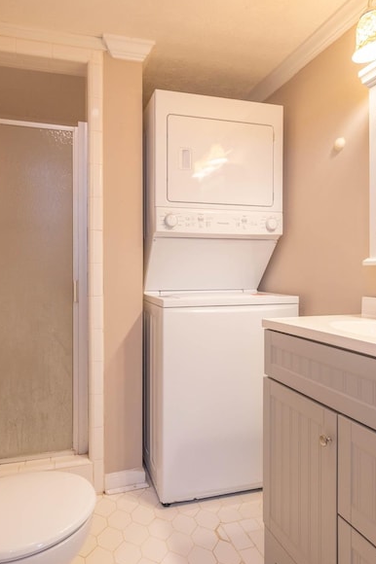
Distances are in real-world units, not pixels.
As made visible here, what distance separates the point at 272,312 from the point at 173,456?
837 mm

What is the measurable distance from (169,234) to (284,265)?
72cm

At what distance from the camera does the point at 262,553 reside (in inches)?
60.2

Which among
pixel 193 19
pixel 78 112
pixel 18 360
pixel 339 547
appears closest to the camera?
pixel 339 547

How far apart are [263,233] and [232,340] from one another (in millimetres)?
633

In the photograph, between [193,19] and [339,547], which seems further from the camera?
[193,19]

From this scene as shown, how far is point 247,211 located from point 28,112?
1745 millimetres

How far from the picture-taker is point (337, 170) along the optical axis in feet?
5.88

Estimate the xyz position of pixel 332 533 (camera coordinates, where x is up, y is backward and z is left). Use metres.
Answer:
(-0.69, -1.07, -0.39)

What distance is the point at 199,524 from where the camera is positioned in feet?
5.56

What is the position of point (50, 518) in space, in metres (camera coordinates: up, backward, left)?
(-0.65, -1.04, 0.38)

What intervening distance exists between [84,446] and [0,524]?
1.06 meters

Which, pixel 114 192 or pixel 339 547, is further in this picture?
pixel 114 192

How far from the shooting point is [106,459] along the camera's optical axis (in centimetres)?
194

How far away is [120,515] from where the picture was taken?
1747 millimetres

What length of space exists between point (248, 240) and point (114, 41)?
1.25 m

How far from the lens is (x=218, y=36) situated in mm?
1813

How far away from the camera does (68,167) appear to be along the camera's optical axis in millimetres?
2032

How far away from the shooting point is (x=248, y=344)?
188 centimetres

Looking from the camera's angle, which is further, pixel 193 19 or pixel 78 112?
pixel 78 112

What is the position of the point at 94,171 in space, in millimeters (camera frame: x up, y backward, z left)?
(562, -1857, 472)

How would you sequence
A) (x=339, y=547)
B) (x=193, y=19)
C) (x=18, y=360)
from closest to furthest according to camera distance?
1. (x=339, y=547)
2. (x=193, y=19)
3. (x=18, y=360)

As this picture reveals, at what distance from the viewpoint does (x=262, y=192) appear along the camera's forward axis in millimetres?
2069
